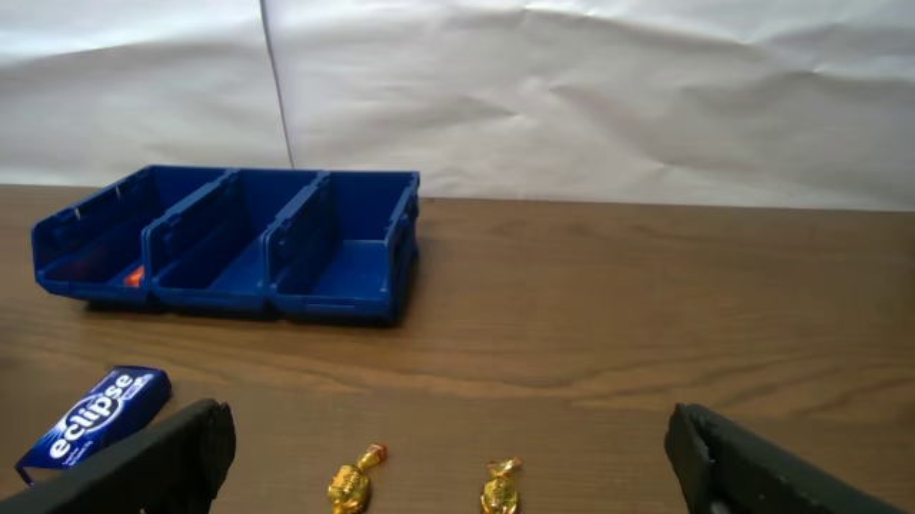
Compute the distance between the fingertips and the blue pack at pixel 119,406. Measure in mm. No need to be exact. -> about 278 mm
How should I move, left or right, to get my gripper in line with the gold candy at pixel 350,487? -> left
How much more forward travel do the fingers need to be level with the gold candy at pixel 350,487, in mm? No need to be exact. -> about 90 mm
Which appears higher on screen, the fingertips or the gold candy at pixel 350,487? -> the fingertips
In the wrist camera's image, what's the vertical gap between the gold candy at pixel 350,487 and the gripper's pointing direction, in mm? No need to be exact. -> 153 mm down
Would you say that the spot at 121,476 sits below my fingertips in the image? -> yes
